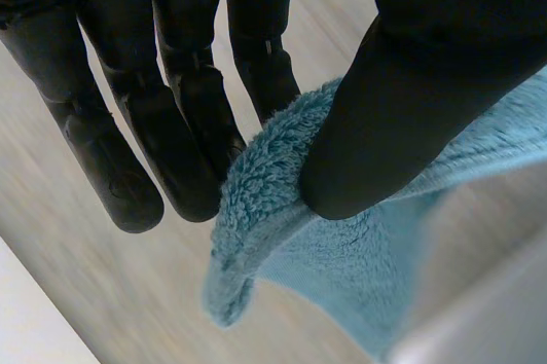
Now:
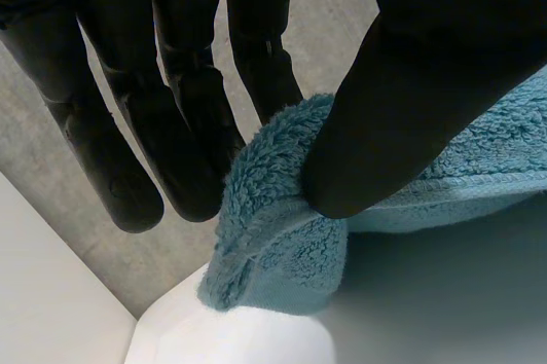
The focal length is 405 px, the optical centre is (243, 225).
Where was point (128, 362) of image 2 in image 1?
out of view
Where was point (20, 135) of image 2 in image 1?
[102, 299]
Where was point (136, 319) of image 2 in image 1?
out of view
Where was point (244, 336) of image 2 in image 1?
out of view
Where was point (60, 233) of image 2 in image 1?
out of view
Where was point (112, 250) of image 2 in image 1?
out of view
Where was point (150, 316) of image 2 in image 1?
out of view
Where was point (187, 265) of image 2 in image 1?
out of view
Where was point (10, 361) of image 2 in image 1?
out of view
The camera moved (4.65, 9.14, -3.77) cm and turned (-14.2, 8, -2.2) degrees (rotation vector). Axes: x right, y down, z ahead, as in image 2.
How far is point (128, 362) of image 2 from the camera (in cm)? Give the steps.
Match in image 1: out of view, so can't triangulate
Depth by eye ~ 54.6 cm
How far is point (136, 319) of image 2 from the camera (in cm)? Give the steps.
Match in image 1: out of view, so can't triangulate
Depth by eye ~ 67.7 cm
